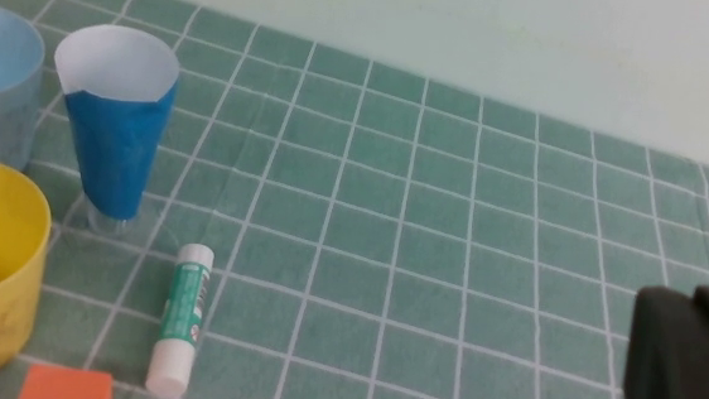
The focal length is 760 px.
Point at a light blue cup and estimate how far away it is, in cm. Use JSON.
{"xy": [11, 39], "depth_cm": 43.5}
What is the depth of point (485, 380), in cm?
43.8
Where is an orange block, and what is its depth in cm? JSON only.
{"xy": [59, 395], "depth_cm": 33.0}
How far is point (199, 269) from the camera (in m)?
0.416
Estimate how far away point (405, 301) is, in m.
0.462
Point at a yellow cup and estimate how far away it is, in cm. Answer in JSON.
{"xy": [17, 219], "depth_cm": 36.9}
